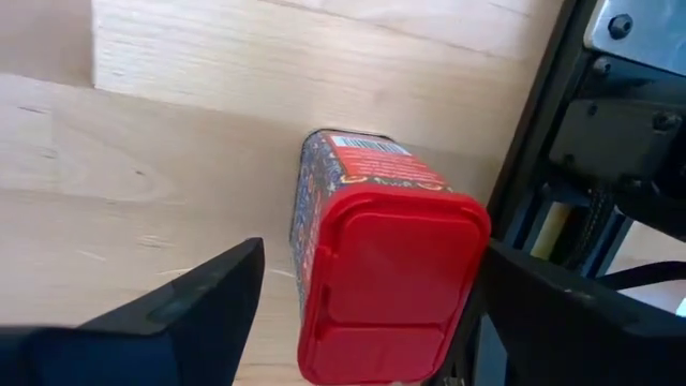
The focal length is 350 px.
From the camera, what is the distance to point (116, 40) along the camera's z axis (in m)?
0.14

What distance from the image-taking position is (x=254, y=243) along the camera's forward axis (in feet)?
0.32

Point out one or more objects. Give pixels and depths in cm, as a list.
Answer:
- red packet (382, 267): 9.2 cm
- black frame rail (547, 128): 15.5 cm

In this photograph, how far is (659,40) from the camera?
0.14 meters

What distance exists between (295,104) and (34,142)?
0.11 meters

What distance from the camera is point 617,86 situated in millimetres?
130

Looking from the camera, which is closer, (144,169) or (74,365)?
(74,365)

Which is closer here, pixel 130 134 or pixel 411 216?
pixel 411 216

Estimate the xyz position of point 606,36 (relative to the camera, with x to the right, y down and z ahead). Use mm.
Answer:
(105, -62, 139)

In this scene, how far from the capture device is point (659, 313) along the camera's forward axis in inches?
2.39

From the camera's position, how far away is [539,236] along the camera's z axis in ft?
0.63

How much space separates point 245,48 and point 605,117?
0.14 meters

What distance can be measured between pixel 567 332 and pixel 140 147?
164 mm

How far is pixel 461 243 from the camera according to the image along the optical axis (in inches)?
3.71

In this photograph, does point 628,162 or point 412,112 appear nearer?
point 628,162

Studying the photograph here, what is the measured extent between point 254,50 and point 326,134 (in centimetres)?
4.5

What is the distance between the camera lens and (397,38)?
15.0cm

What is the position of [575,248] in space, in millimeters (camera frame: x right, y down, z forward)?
(121, 29, 180)
